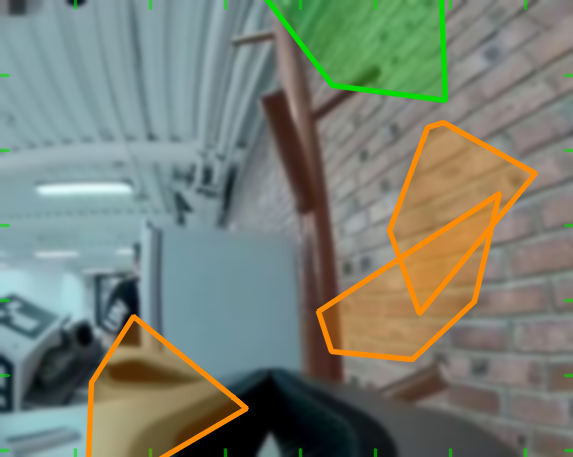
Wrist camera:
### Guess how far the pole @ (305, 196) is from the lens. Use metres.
Somewhere near 0.167 meters.

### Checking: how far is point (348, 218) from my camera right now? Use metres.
I'd say 0.646 meters.

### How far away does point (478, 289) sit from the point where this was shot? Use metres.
Roughly 0.292 meters.

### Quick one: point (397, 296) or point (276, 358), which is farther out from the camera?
Point (276, 358), by depth.

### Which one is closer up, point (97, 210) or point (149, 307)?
Point (149, 307).

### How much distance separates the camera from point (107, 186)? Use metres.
About 1.978 meters.

